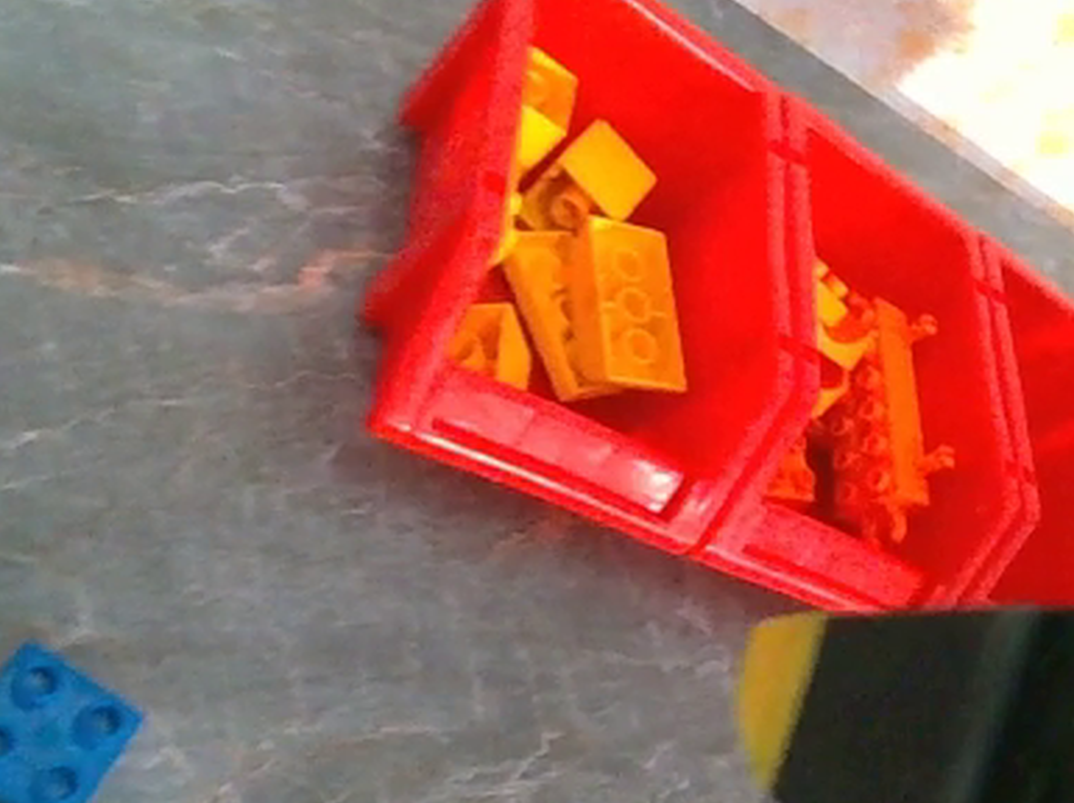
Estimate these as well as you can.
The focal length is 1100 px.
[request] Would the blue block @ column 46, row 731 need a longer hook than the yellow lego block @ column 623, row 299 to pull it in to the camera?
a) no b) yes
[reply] a)
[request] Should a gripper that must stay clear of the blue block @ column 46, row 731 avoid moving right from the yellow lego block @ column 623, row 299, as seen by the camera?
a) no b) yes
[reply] a)
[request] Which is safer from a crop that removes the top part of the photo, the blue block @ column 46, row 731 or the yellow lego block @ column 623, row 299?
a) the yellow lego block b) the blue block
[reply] b)
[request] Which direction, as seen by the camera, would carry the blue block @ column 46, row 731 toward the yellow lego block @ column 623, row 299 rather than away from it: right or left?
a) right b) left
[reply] a)
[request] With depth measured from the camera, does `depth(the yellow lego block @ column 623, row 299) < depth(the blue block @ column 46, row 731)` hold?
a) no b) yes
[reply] a)
